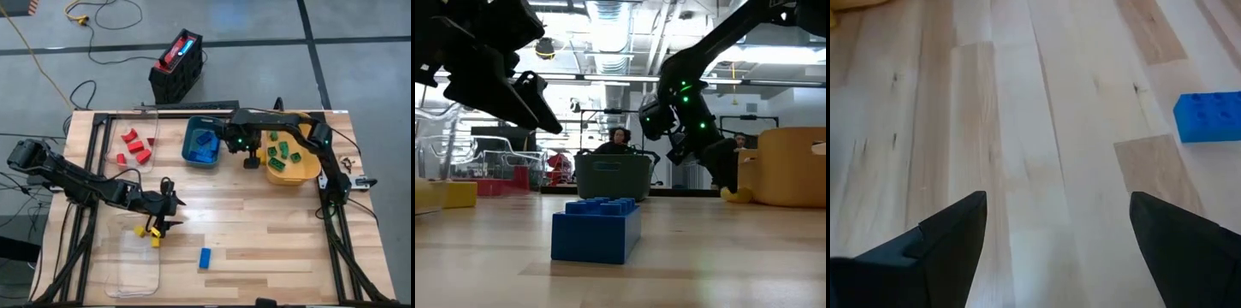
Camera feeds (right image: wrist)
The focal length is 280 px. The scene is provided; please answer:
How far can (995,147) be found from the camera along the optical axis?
0.227m

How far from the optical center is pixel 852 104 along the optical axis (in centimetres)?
26.7

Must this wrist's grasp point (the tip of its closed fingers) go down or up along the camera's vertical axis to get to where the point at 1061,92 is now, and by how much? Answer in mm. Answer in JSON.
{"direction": "up", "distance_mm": 75}

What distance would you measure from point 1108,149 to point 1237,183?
0.092m

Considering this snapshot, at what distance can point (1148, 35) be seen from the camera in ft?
0.887

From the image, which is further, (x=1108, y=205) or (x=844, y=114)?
(x=844, y=114)

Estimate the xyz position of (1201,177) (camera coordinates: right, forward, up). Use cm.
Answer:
(11.9, 19.7, -1.7)

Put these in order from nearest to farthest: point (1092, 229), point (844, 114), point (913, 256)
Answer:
point (913, 256) → point (1092, 229) → point (844, 114)

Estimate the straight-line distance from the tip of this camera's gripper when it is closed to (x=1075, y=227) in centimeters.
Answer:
8.7

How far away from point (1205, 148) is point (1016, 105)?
0.508 ft

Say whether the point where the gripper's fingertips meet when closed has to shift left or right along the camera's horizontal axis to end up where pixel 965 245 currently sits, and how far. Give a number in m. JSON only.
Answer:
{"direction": "left", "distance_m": 0.031}

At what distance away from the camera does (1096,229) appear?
18.7cm

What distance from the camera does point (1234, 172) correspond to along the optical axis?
0.196 meters

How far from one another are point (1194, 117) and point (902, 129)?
0.779 ft

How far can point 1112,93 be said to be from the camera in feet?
0.791

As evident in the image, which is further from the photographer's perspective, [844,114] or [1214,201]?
[844,114]

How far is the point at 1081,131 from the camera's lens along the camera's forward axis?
8.90 inches

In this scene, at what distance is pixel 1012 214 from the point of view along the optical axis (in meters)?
0.198

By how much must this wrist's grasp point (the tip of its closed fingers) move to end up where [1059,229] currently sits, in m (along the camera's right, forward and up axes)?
(0.006, 0.081, -0.032)

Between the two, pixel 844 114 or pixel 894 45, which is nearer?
pixel 844 114

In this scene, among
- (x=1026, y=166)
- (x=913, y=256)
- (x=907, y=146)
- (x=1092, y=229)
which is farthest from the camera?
(x=907, y=146)

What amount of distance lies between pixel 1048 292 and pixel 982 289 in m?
0.042

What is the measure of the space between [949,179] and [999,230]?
0.191ft

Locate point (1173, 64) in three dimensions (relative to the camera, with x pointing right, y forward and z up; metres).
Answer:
(0.125, 0.250, 0.081)

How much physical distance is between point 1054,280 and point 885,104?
0.719 ft

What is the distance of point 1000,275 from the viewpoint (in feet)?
0.589

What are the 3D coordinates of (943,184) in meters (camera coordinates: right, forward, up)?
(-0.072, 0.215, -0.024)
